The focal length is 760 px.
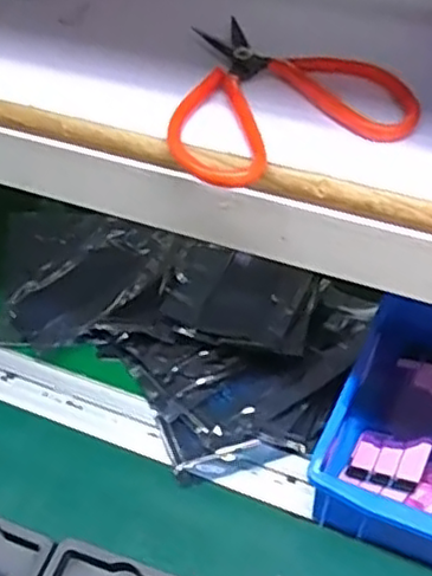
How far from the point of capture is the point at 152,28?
17.18 inches

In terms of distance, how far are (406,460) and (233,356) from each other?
136 mm

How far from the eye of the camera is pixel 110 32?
44.1 centimetres

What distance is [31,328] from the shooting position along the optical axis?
0.568m

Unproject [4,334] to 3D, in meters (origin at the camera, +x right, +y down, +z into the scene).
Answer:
(-0.161, 0.036, 0.566)

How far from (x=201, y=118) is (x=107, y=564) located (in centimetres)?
26.3

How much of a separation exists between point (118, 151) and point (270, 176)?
0.076 metres

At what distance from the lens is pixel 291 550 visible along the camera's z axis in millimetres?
457

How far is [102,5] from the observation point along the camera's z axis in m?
0.448

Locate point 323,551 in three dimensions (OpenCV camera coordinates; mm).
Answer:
(65, 161, 453)

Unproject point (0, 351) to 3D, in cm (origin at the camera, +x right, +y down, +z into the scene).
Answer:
(-16.3, 4.9, 56.0)

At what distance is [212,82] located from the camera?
14.91 inches

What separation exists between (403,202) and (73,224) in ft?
1.186

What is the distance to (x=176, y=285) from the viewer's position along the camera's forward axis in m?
0.572

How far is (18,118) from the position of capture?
0.382m

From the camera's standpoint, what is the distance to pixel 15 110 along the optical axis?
0.380 meters
